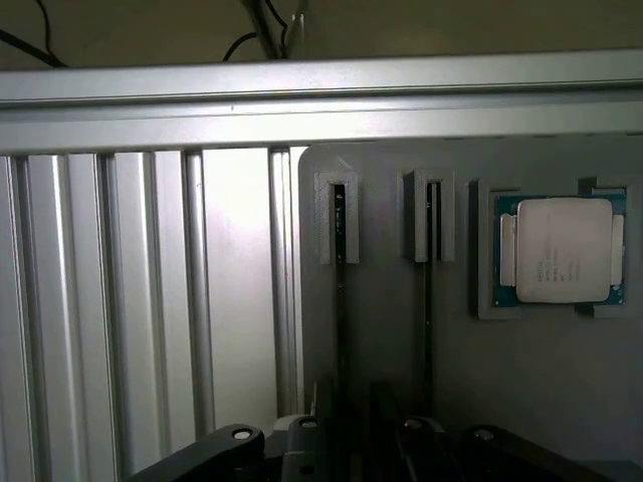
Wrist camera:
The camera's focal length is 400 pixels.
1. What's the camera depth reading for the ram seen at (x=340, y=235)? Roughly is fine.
15 centimeters.
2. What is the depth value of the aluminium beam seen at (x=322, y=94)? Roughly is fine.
18 centimeters.
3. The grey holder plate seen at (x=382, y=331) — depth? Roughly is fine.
17 centimeters.
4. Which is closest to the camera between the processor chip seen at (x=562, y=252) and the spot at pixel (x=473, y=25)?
The processor chip seen at (x=562, y=252).
